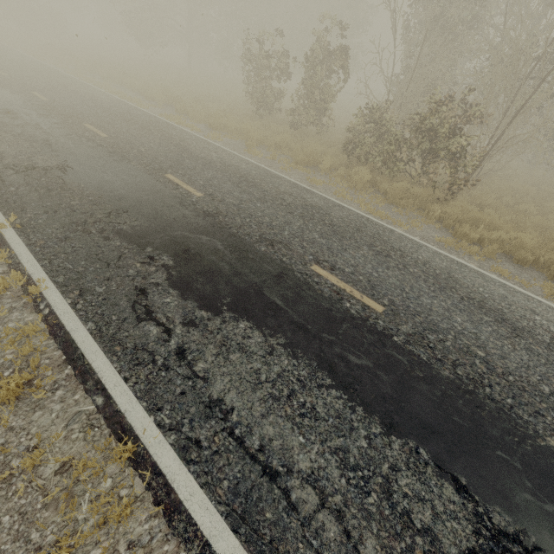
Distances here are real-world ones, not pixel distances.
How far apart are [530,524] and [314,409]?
2.23 metres

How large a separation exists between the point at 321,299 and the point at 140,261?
123 inches

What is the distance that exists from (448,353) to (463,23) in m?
16.4

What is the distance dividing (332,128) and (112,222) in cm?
1648

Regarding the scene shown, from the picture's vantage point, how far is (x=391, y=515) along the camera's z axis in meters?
2.56

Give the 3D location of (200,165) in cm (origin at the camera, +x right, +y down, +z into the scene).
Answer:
(-235, -342, 851)

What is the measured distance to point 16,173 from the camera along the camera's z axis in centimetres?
631

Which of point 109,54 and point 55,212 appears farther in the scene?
point 109,54

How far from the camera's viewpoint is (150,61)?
1133 inches

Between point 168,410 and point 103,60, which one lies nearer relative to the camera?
point 168,410

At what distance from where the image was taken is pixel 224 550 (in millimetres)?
2248

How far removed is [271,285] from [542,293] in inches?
264

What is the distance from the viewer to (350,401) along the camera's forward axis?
3.34 m

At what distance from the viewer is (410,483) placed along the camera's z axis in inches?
109

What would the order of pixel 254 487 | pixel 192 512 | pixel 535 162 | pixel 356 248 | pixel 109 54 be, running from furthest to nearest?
pixel 109 54 → pixel 535 162 → pixel 356 248 → pixel 254 487 → pixel 192 512

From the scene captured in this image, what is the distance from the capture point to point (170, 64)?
29281 mm

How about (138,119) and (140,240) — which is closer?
(140,240)

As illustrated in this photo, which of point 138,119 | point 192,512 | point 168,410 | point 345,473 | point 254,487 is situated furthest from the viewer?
point 138,119

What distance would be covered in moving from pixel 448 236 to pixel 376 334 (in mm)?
5823

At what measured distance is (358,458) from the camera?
288 centimetres

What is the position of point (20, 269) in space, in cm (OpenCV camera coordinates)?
(-392, -11, 423)

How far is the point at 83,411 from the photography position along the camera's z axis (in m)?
2.95

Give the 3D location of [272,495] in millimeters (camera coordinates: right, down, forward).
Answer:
(-44, 2011, 2549)
